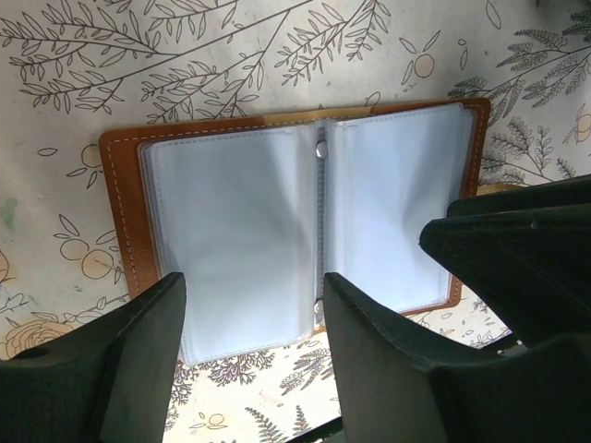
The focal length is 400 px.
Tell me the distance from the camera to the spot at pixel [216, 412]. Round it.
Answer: Estimated at 19cm.
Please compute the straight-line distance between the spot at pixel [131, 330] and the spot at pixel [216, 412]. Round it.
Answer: It's about 13cm.
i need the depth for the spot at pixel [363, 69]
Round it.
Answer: Close to 16cm.
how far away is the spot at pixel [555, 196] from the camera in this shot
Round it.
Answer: Estimated at 15cm.
